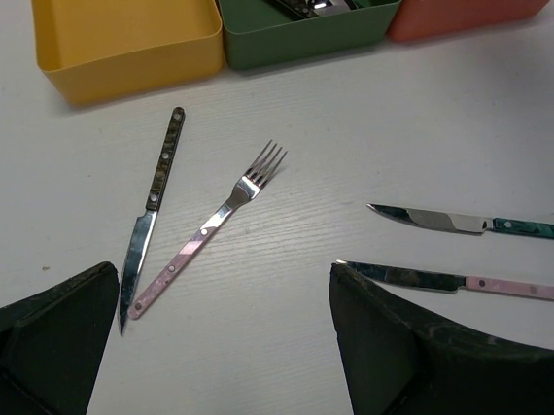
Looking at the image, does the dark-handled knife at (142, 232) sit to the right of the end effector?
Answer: no
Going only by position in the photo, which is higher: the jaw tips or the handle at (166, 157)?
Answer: the handle at (166, 157)
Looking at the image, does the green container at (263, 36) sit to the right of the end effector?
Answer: yes
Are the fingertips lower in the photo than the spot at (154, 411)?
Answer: no
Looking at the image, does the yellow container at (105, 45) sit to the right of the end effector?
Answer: no
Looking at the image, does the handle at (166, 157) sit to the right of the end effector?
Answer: no
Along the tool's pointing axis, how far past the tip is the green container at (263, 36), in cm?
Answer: 30.2 cm
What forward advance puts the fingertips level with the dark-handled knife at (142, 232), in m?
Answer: 0.151 m
